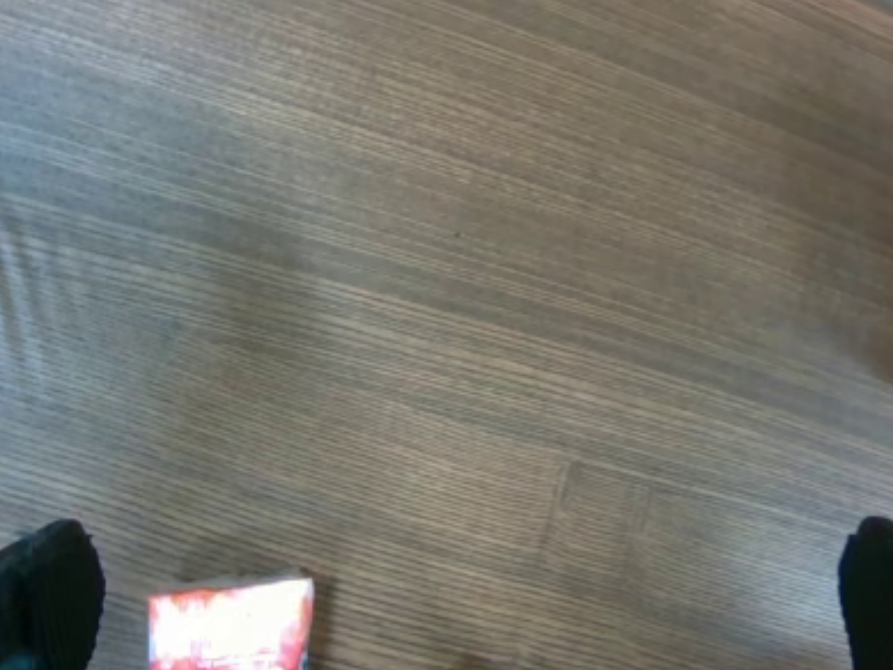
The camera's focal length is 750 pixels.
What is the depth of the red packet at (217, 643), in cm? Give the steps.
Actual size ~ 4.8 cm
Edge pixels: (150, 643), (306, 643)
Apparent size = 306 - 150 = 156 px
Distance from the camera = focal length * actual size / apparent size = 750 * 4.8 / 156 = 23.1 cm
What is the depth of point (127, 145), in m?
0.297
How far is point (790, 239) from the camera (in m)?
0.355
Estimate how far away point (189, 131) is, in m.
0.303
